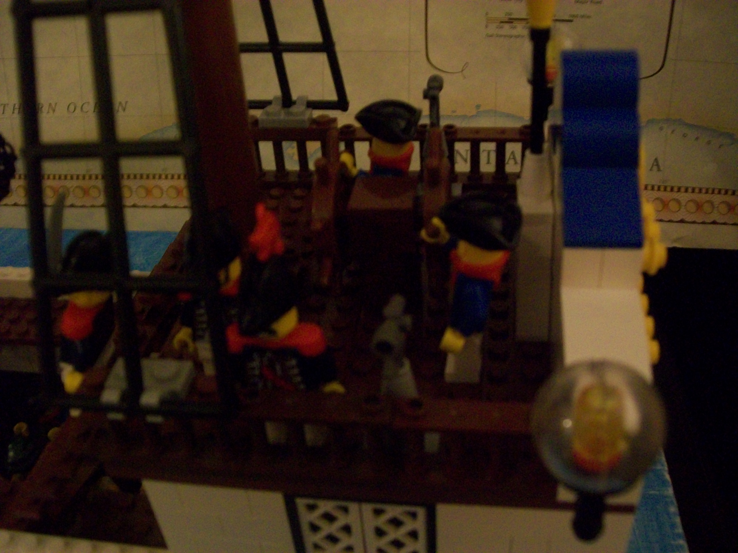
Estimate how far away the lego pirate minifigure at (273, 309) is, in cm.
15.5
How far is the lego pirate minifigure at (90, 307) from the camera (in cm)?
17.2
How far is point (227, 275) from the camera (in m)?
0.165
